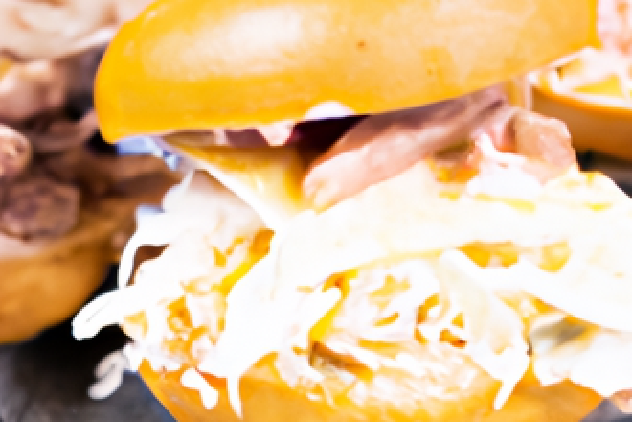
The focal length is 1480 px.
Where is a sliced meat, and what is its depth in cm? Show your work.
Location: (395, 144)
Edges: (303, 188), (502, 94)
Size in pixels = √((502 − 303)² + (188 − 94)²) = 220 px
Real size ≈ 4.7 cm
Depth = focal length × real size / size in pixels = 1480 × 4.7 / 220 = 31.6 cm
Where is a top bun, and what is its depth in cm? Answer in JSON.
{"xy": [345, 29], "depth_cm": 28.6}
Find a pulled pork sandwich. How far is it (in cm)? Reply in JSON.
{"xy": [382, 211], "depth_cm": 30.8}
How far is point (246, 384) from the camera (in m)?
0.30
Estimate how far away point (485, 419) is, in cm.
30.5
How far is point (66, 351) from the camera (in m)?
0.36
